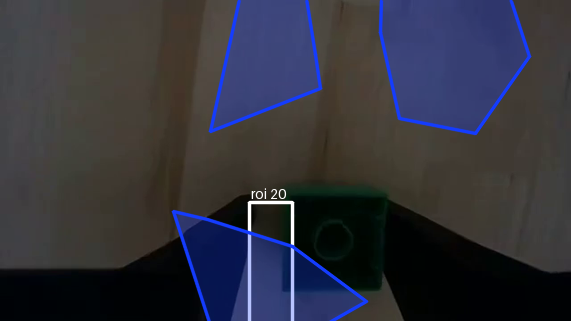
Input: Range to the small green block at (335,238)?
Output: Estimated at 8.6 cm.
